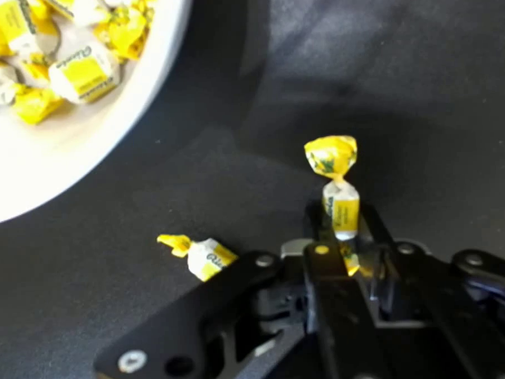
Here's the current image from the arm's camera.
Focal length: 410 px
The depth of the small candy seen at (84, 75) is 15 cm.
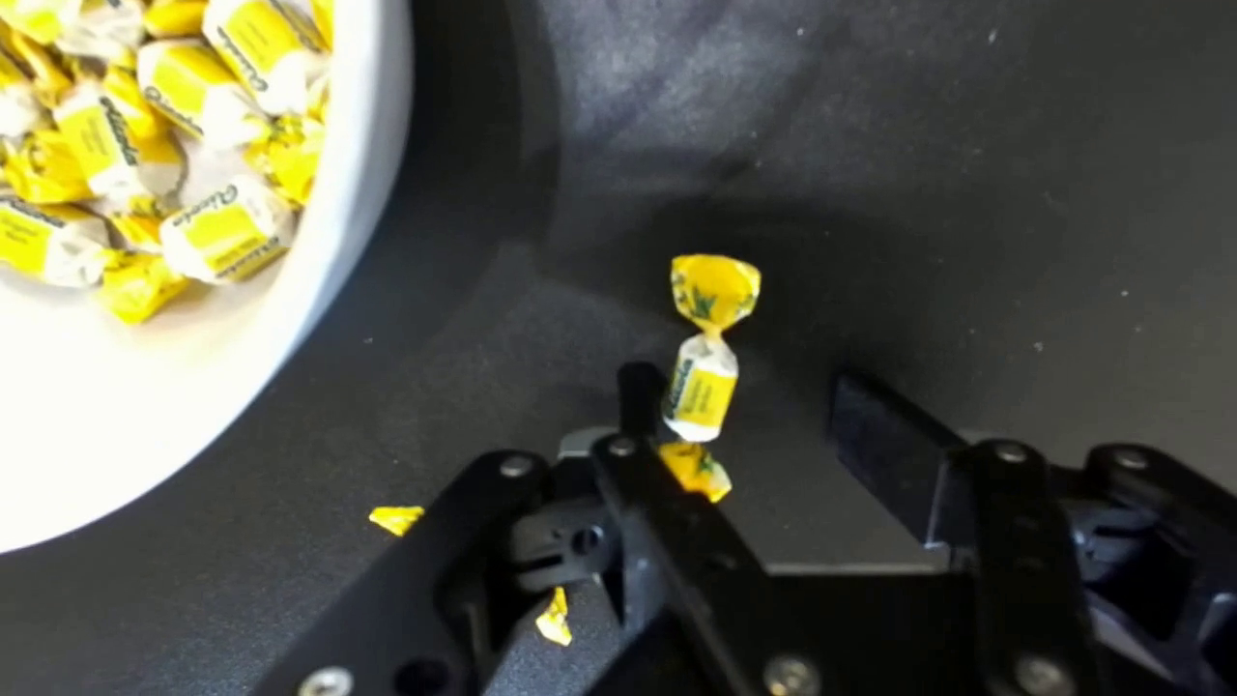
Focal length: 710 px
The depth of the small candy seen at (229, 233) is 14 cm.
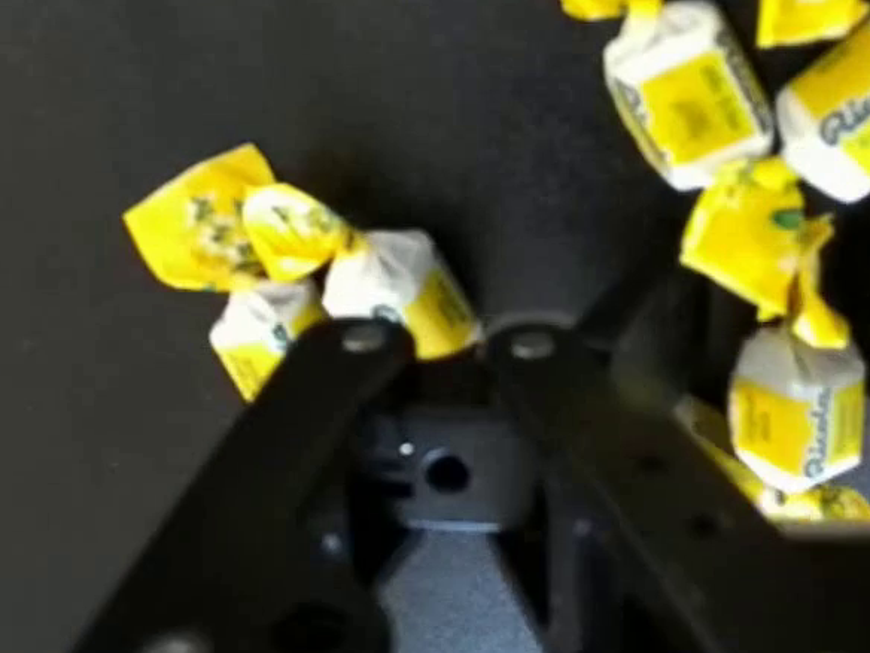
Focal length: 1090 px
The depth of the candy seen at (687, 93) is 14 cm.
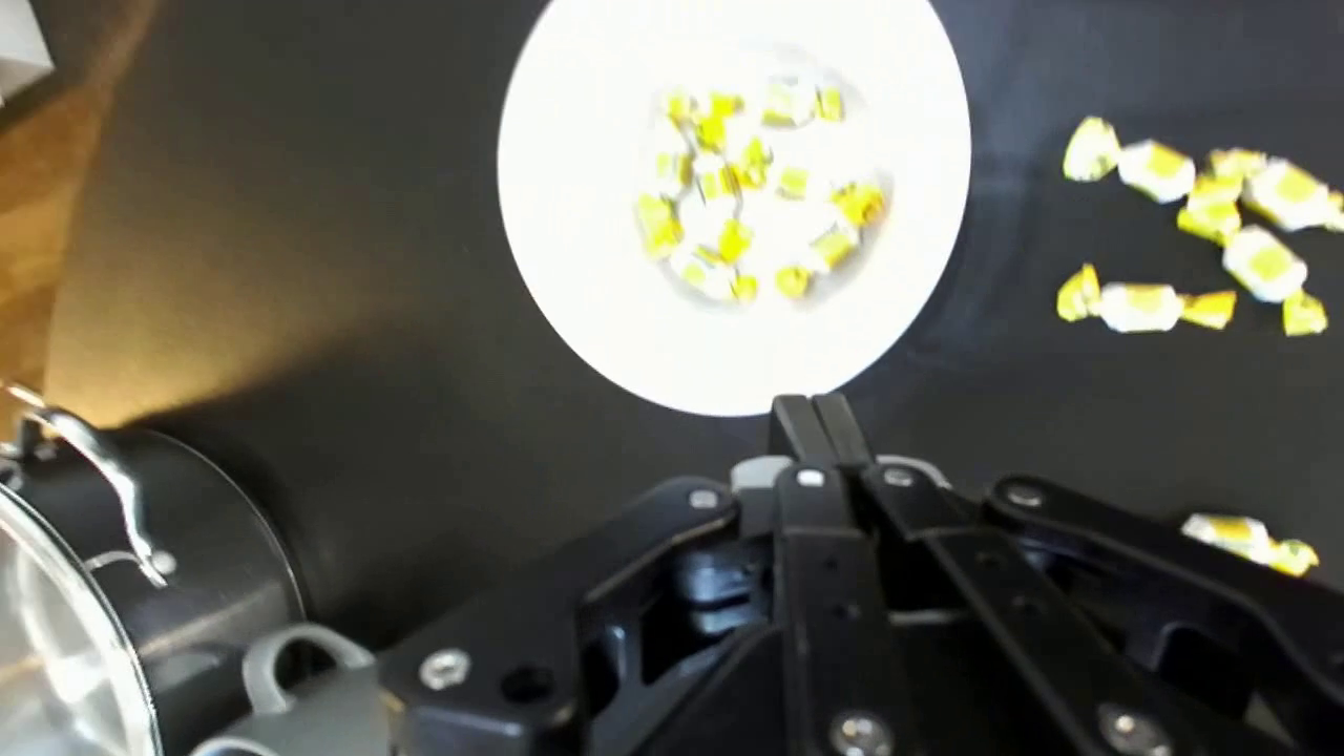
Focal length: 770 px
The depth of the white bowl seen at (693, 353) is 31 cm.
